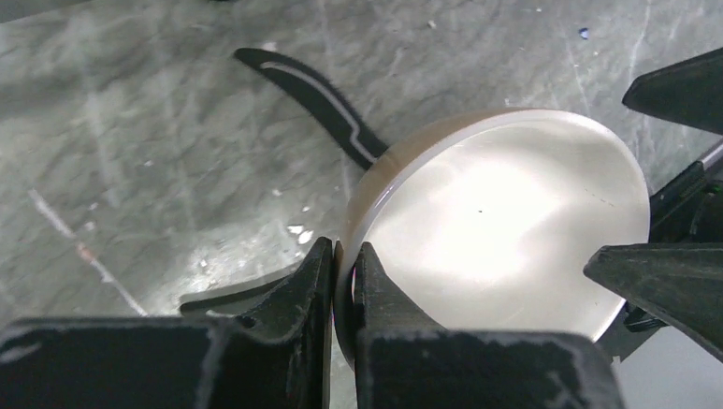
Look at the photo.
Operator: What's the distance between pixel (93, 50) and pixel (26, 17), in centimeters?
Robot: Just about 2.3 centimeters.
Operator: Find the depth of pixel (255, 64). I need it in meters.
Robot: About 0.177 meters from the camera.
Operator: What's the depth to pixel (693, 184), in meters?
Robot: About 0.325 meters from the camera.
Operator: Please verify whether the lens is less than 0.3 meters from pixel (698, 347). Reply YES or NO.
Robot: NO.
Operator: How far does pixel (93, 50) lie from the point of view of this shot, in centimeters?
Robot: It's about 16.1 centimeters away.
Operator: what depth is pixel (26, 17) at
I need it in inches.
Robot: The depth is 6.0 inches.
